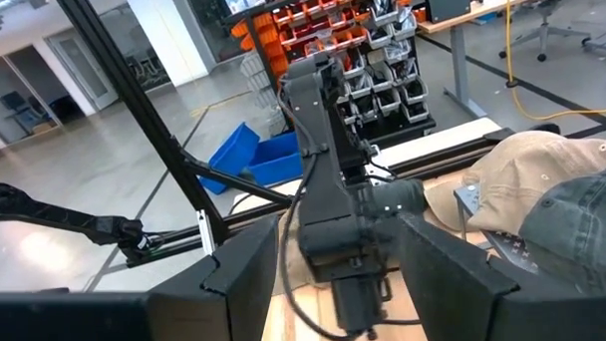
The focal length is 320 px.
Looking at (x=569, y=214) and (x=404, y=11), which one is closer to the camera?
(x=569, y=214)

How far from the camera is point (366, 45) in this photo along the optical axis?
217.8 centimetres

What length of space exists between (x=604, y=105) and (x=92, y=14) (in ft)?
9.116

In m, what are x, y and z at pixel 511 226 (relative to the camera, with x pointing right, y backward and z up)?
(0.249, -0.380, -0.067)

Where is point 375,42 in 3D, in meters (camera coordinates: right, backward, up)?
(0.473, -2.107, 0.840)

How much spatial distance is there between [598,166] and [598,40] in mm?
3206

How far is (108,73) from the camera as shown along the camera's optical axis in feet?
1.965

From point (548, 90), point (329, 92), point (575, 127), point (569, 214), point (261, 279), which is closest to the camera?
point (261, 279)

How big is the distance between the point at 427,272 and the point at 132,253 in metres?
0.909

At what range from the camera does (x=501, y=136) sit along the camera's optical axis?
753 mm

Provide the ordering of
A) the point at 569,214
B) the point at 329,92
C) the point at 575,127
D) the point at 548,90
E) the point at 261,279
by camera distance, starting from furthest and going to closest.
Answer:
the point at 548,90
the point at 575,127
the point at 329,92
the point at 569,214
the point at 261,279

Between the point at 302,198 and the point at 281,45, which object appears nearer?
the point at 302,198

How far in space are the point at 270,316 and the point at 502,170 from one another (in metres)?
0.449

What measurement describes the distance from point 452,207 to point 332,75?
35.8 centimetres

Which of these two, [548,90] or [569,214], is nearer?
[569,214]

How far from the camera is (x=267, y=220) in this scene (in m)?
0.098

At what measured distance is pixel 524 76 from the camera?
2.698 m

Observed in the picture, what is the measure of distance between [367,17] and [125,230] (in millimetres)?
1861

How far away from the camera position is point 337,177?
353 mm

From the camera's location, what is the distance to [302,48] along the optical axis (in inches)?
89.03

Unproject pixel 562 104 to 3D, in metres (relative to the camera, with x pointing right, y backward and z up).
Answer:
(1.808, -2.214, 0.462)

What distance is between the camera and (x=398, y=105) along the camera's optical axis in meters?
2.319

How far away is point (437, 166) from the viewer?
29.65 inches
